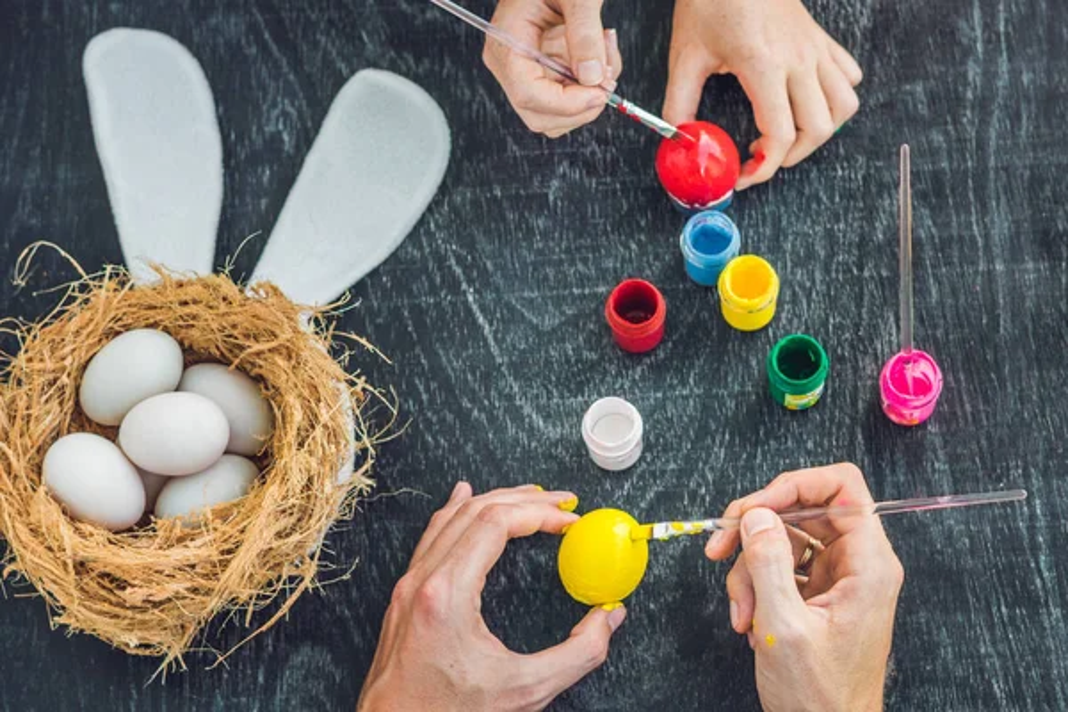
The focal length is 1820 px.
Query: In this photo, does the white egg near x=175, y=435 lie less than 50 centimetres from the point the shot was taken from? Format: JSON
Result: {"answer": false}
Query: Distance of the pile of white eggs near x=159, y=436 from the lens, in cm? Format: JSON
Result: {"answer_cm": 87.3}
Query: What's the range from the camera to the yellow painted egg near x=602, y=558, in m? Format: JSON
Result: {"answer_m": 0.903}
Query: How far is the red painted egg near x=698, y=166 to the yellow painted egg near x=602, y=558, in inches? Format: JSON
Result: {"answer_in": 8.5}
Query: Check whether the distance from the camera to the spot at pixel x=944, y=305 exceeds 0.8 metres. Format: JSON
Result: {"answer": true}
